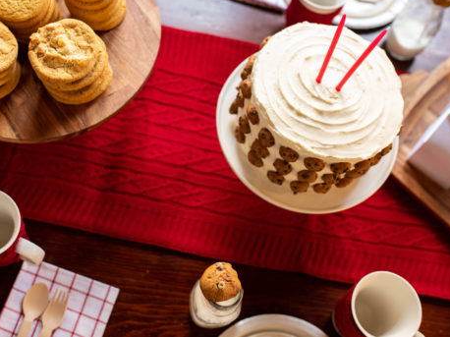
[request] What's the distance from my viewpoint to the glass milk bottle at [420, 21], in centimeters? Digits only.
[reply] 111.4
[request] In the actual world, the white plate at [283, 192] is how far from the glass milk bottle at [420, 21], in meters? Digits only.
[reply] 0.375
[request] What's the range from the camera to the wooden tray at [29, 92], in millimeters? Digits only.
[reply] 908
